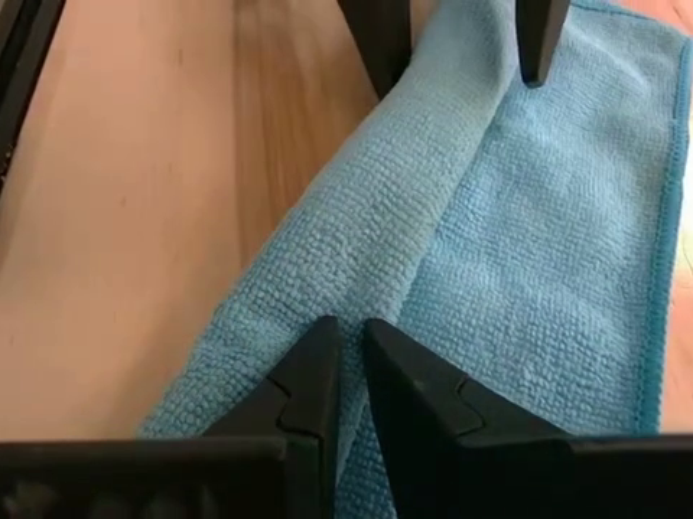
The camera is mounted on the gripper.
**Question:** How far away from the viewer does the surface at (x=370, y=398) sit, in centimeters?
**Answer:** Approximately 10.1cm.

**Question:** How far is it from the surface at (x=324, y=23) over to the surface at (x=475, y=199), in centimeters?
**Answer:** Roughly 9.8cm.

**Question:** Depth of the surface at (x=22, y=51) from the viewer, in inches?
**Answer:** Its depth is about 5.9in.

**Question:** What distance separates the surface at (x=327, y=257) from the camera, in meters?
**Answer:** 0.108m from the camera.

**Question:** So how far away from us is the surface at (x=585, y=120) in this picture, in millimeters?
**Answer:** I'd say 160mm.

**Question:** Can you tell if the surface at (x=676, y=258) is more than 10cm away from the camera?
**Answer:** Yes

